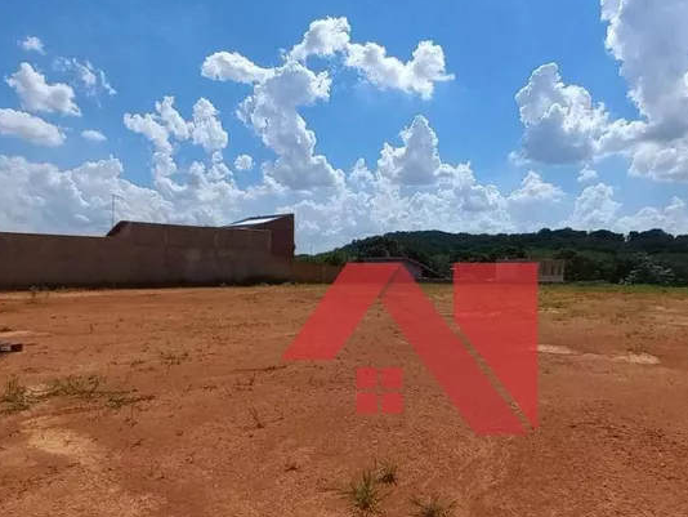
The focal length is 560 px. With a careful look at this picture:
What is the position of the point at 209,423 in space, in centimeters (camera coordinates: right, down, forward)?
(-125, 156, 520)

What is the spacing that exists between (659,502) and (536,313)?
11370mm

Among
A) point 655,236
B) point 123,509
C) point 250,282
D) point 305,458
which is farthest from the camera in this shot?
point 655,236

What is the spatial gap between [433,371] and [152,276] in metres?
19.1

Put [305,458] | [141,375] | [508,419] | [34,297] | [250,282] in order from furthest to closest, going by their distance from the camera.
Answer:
[250,282], [34,297], [141,375], [508,419], [305,458]

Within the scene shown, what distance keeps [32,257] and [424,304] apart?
1394 centimetres

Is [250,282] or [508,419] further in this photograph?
[250,282]

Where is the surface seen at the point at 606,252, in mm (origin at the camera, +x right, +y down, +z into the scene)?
(26640, -412, 56105)

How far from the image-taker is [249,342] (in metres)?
9.54

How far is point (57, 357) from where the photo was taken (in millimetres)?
7911

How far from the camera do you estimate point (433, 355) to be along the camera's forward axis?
28.4 feet

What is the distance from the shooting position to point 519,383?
22.1 ft

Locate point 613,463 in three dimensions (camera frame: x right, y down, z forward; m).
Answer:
(2.15, 1.64, 4.24)

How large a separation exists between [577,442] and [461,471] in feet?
4.05

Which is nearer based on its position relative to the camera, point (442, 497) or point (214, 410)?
point (442, 497)

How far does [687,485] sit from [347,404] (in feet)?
10.4

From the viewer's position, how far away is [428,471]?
419 centimetres

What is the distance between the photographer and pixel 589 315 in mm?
14452

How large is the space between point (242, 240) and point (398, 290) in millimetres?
8784

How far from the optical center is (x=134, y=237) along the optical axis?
2432 cm

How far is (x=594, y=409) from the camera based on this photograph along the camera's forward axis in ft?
18.4

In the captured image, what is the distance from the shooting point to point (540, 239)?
77.2 meters
